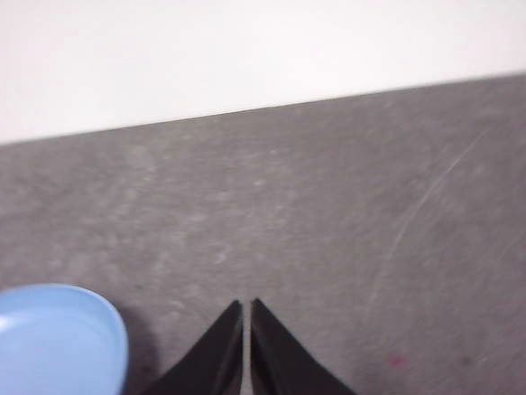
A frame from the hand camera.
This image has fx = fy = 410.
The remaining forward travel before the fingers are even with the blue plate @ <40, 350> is 0.135 meters.
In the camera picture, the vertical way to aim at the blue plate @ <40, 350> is down.
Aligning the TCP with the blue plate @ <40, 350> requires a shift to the left.
